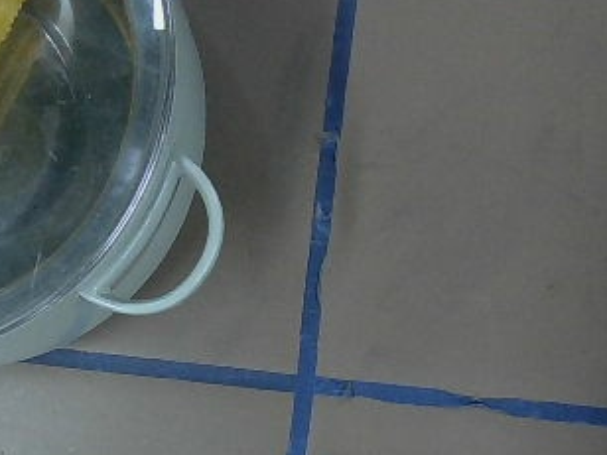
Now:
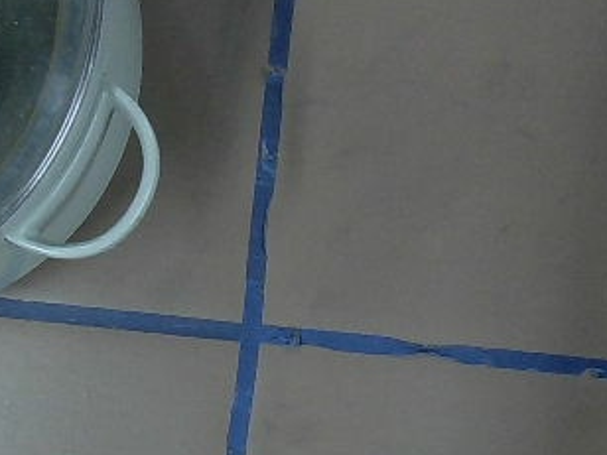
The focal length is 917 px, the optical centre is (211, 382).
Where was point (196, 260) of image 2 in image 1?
[253, 315]
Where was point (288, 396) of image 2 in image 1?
[341, 446]
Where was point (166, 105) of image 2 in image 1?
[226, 169]
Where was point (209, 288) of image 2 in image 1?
[265, 341]
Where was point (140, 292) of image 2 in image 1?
[200, 345]
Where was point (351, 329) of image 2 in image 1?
[402, 382]
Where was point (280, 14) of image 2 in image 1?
[335, 85]
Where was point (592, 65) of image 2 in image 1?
out of view
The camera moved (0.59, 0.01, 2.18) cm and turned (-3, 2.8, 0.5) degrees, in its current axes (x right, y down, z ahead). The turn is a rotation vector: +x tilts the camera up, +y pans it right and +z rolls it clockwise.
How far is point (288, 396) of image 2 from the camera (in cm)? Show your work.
In image 1: (341, 446)
Lens distortion: small
Corrected for the turn = (341, 446) rotated by (3, -2.8, -0.5) degrees = (296, 397)
Disparity in x = 296 - 288 = 8 px, too small to triangulate
Depth ≈ 48.0 cm
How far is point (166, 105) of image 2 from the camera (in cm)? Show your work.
In image 1: (226, 169)
Lens distortion: small
Corrected for the turn = (226, 169) rotated by (3, -2.8, -0.5) degrees = (179, 118)
Disparity in x = 179 - 166 = 13 px
Pixels from centre = 179 - 211 = -32 px
Depth = (focal length · move right - pixels from centre · move ahead) / disparity = (917 · 0.59 - (-32) · 2.18) / 13 = (541.03 - (-69.76)) / 13 = 610.79 / 13 = 47.0 cm
